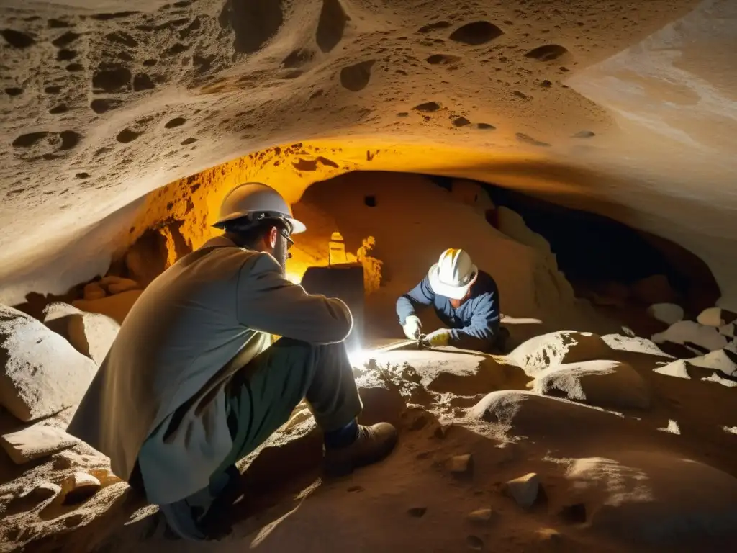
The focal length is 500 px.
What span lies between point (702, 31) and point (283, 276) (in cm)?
213

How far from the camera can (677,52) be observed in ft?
7.88

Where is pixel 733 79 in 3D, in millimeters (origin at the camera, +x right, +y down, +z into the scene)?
(1801, -972, 2486)

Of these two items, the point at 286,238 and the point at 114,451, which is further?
the point at 286,238

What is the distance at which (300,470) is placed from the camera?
95.4 inches

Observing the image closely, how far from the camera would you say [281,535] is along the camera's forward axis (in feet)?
6.12

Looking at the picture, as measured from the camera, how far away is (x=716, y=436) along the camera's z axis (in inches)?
105

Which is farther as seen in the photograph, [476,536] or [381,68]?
[381,68]

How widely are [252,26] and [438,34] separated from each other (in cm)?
92

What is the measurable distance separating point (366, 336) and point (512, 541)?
11.8ft

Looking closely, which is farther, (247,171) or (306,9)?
(247,171)

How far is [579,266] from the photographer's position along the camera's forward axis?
11.6 meters

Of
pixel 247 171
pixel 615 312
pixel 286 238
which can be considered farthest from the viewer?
pixel 615 312

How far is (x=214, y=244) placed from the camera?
2295 mm

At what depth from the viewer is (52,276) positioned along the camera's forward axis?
4348 mm

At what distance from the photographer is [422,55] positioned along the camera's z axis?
109 inches

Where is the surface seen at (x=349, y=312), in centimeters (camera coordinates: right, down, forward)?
(-8, 16, 224)

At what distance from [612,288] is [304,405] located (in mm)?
9131

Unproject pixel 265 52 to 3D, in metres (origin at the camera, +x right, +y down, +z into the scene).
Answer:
(-0.49, -1.06, 2.40)

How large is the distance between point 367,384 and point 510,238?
5373 millimetres

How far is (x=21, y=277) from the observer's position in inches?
158

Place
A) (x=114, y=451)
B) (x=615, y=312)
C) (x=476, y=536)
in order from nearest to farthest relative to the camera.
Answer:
(x=476, y=536)
(x=114, y=451)
(x=615, y=312)

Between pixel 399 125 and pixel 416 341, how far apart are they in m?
1.77
